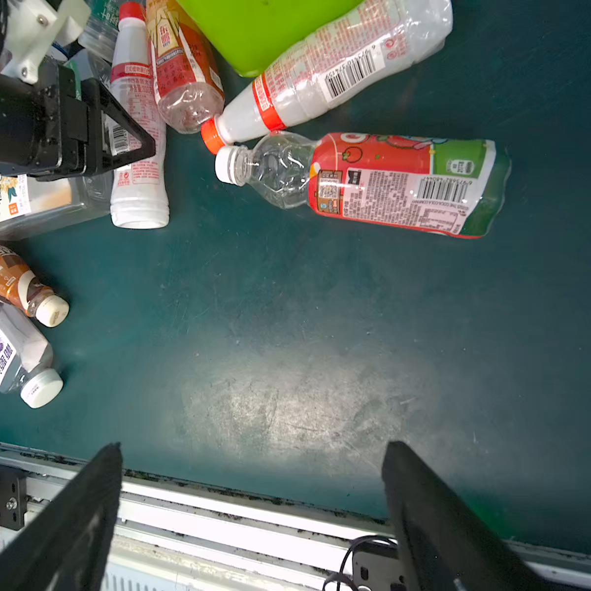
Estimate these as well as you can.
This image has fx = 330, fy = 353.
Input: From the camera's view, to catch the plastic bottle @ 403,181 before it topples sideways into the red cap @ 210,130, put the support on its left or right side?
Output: left
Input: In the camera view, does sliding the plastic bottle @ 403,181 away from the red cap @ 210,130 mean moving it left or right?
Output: right
